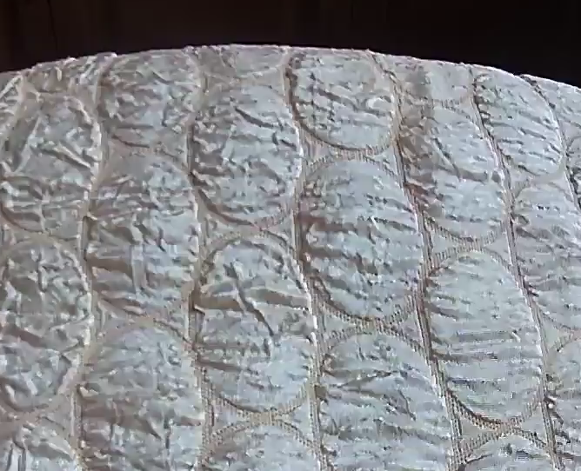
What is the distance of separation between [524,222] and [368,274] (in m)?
0.05

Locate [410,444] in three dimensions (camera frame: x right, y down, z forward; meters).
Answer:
(0.028, 0.046, 0.112)

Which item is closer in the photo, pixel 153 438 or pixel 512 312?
pixel 153 438

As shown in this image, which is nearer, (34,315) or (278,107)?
(34,315)

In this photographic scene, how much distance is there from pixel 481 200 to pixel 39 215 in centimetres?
12.1

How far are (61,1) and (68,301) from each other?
0.66 meters

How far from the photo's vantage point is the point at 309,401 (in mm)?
117

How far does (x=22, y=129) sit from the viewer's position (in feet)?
0.48

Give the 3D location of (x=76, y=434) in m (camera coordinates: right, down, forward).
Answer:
(-0.050, 0.044, 0.110)

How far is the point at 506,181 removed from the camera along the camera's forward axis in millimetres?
149

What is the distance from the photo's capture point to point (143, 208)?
0.453 feet

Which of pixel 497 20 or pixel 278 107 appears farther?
pixel 497 20

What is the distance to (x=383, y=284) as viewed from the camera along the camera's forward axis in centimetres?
13.3

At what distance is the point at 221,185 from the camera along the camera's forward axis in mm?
141

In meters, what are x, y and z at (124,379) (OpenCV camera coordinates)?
(-0.039, 0.033, 0.118)

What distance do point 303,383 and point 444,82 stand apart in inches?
4.24

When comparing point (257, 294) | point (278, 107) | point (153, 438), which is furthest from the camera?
point (278, 107)

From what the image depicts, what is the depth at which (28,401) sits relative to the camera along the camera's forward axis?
0.11 metres

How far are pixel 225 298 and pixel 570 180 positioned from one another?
0.11 metres

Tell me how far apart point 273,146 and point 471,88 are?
71 millimetres

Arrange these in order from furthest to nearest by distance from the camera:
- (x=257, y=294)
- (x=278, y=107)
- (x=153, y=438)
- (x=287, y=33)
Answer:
1. (x=287, y=33)
2. (x=278, y=107)
3. (x=257, y=294)
4. (x=153, y=438)

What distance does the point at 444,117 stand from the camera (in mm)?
157

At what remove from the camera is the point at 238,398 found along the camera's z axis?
0.384 feet
